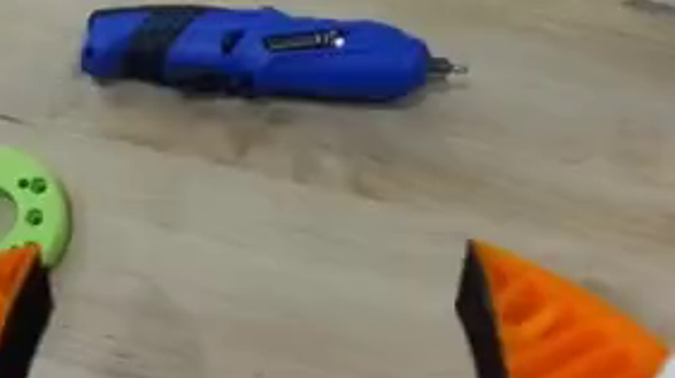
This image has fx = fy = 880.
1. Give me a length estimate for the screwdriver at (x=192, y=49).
8.7 inches
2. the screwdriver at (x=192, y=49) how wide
1.9 inches
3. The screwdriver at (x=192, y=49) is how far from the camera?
20.1 inches
